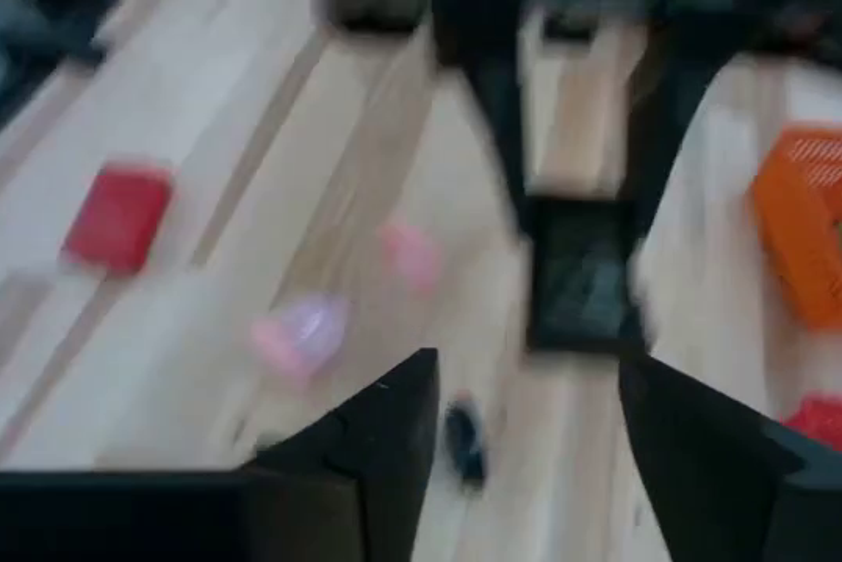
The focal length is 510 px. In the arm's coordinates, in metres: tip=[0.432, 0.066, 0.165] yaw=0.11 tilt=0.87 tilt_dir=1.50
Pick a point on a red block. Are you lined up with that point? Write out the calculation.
Red block: pixel (111, 235)
Spot straight below the gripper: (432, 476)
Offset right in the picture ≈ -0.178 m
Offset up in the picture ≈ 0.111 m
Picture right, in the arm's axes = (cos(yaw), sin(yaw)) = (cos(0.11), sin(0.11)) = (0.994, 0.110)
Picture up, in the arm's axes = (-sin(yaw), cos(yaw)) = (-0.110, 0.994)
Move = offset right × picture right + offset up × picture up = -0.178 × (0.994, 0.110) + 0.111 × (-0.110, 0.994) = (-0.189, 0.091) m
Target = tip + move = (0.432, 0.066) + (-0.189, 0.091) = (0.243, 0.157) m
Distance to move = √((-0.189)² + 0.091²) = 0.210 m
Lined up (within 0.02 m)? 0.210 ≥ 0.02, so no
